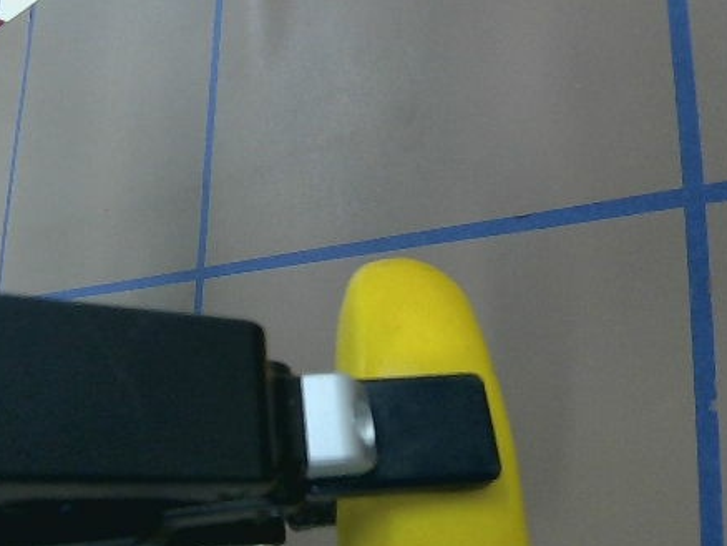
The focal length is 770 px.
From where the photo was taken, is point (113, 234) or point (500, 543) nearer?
point (500, 543)

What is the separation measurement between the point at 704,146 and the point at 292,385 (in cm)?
32.4

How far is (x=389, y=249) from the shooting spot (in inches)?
20.27

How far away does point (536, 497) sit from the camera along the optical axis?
421 millimetres

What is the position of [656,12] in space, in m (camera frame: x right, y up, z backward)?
(0.158, 0.141, -0.419)

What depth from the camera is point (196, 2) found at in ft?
2.356

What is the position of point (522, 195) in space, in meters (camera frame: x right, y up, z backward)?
(0.093, 0.046, -0.455)

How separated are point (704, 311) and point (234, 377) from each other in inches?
12.49

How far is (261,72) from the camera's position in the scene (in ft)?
2.087

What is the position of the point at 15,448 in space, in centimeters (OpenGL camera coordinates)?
(-4.7, -2.4, -10.3)

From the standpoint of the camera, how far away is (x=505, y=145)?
1.536ft

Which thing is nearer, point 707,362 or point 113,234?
point 707,362

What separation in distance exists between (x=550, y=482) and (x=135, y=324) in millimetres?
345

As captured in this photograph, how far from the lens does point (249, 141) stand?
633 mm

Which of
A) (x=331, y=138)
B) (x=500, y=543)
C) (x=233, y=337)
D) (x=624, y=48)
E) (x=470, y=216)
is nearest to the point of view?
(x=233, y=337)

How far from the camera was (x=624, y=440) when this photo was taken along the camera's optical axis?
1.294 ft

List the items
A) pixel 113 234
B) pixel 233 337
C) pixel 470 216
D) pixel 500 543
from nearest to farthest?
pixel 233 337 < pixel 500 543 < pixel 470 216 < pixel 113 234

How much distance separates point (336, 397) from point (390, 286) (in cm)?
5.7

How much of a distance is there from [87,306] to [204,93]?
0.605 m

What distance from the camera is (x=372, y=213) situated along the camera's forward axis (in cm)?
53.1

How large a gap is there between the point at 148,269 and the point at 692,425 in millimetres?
490

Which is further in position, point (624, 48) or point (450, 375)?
point (624, 48)

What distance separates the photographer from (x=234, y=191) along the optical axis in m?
0.635
